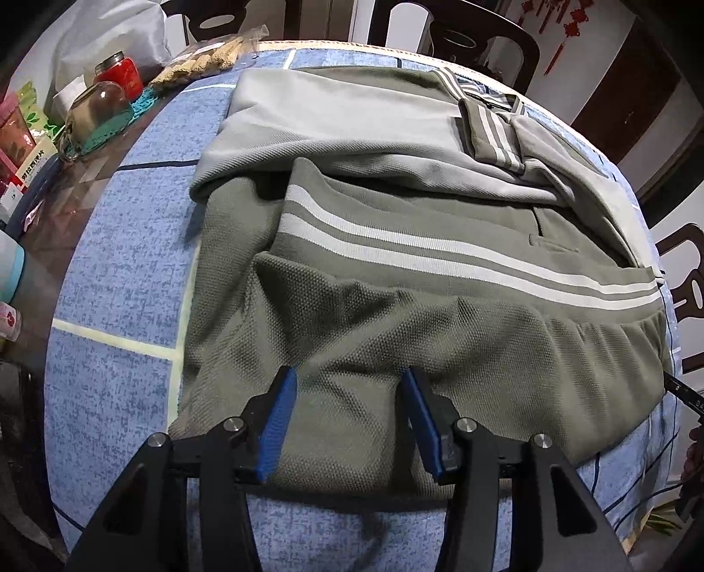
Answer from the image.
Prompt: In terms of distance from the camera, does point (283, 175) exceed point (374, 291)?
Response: yes

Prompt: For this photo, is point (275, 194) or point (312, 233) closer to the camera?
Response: Point (312, 233) sits closer.

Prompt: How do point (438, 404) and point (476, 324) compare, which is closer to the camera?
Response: Point (438, 404) sits closer.

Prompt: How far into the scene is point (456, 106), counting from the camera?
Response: The camera is 24 cm from point (456, 106).

